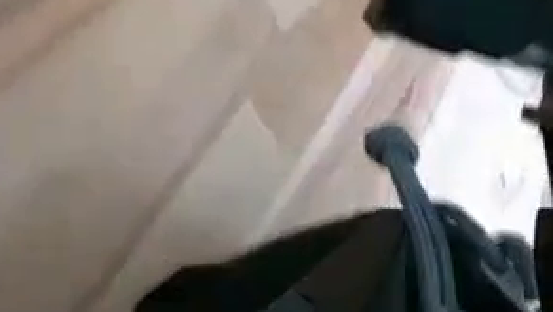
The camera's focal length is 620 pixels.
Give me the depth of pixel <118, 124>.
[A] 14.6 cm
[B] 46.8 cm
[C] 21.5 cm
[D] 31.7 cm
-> C
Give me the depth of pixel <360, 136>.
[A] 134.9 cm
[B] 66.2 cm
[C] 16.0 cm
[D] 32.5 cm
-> D
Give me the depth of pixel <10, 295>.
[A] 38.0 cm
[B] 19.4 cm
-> B
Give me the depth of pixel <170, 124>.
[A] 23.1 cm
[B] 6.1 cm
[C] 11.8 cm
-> A
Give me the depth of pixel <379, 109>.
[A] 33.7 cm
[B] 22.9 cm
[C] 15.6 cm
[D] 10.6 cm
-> A
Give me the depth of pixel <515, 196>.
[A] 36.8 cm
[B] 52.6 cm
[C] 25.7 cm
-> B
